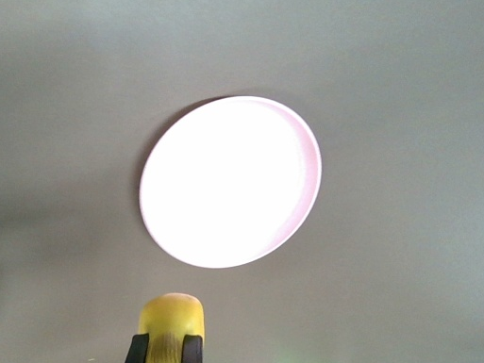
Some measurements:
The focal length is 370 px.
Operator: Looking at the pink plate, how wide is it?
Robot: Approximately 19.8 cm.
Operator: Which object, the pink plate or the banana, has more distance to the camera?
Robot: The pink plate.
